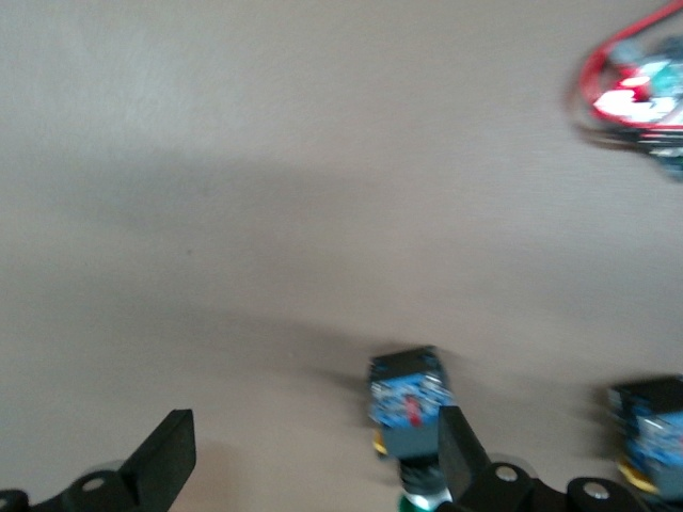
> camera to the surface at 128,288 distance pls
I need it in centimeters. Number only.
21.3
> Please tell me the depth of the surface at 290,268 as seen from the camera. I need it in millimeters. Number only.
201
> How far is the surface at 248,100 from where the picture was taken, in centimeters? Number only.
18.8
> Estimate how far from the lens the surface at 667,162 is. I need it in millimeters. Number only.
172
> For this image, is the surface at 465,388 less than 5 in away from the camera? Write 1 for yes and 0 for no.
0
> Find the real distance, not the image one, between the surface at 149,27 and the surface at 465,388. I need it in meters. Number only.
0.226
